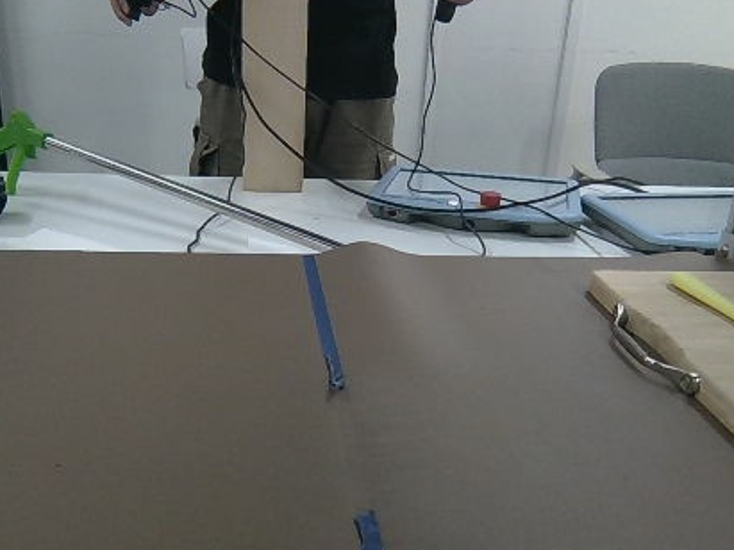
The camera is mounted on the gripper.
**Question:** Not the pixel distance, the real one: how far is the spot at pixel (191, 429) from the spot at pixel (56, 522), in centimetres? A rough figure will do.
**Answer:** 9 centimetres.

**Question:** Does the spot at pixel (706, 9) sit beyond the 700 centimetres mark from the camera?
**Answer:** No.

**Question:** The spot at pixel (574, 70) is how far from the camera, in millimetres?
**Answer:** 2639 millimetres.

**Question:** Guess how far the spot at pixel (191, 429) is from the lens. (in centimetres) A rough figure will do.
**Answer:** 43 centimetres.

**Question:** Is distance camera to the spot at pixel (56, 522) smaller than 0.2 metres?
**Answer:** No.

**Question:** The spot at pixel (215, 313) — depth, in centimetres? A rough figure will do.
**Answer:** 58 centimetres.

